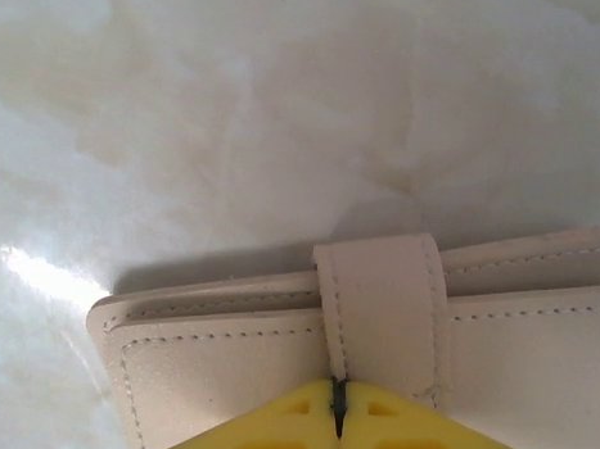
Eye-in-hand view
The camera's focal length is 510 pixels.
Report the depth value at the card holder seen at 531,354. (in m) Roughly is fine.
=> 0.09
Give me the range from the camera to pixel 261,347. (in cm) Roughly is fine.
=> 10
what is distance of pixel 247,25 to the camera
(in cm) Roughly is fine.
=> 9
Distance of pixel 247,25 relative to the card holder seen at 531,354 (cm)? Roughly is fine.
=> 8
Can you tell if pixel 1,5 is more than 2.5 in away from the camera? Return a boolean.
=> True
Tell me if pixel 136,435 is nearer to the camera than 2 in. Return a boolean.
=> False
